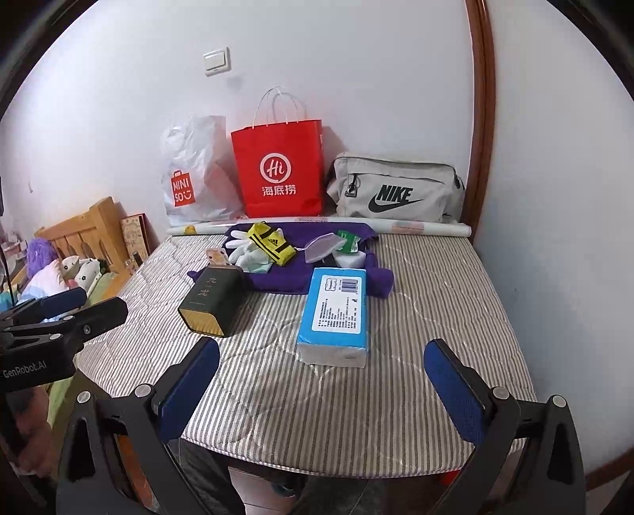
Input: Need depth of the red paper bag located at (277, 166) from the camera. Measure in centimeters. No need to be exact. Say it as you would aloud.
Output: Sixty centimetres
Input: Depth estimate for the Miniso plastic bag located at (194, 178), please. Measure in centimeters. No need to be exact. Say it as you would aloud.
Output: Fifty-seven centimetres
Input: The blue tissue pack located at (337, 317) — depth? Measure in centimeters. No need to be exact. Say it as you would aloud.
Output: Thirty-three centimetres
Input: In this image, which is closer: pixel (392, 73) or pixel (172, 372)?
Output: Pixel (172, 372)
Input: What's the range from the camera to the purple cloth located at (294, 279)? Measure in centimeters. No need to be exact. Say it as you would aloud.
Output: Forty-four centimetres
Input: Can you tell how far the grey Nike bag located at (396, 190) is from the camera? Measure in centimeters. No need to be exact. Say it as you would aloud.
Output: Fifty-eight centimetres
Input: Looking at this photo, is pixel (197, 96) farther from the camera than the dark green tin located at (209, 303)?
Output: Yes
